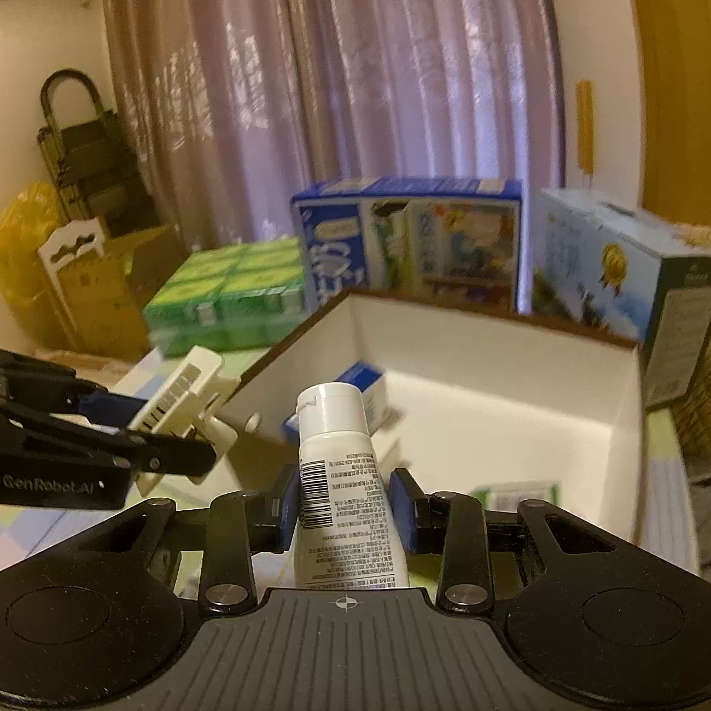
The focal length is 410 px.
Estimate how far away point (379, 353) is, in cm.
52.3
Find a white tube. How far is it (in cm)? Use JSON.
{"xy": [348, 546], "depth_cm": 11.9}
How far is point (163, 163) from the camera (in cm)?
158.3
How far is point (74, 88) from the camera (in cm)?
124.3
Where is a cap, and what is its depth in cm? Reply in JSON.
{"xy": [330, 406], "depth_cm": 14.4}
